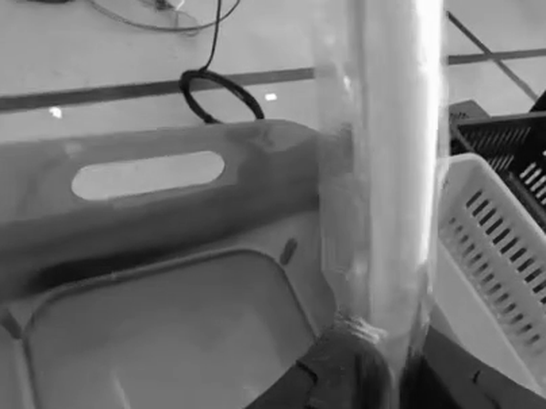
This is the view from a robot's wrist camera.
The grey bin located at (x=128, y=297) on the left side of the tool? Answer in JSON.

{"value": true}

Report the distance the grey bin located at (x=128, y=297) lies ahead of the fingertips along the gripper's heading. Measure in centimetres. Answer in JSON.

{"value_cm": 8.6}

